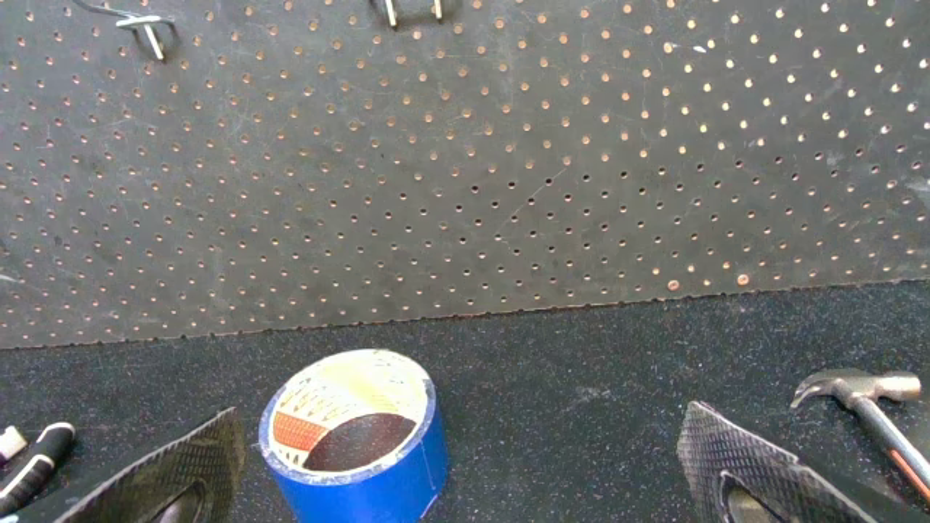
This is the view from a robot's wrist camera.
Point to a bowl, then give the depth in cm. I don't see the bowl anywhere in the frame.
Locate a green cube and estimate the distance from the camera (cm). I'd need a view that shows the green cube, and this one doesn't.
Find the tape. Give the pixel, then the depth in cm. [353, 435], 29 centimeters
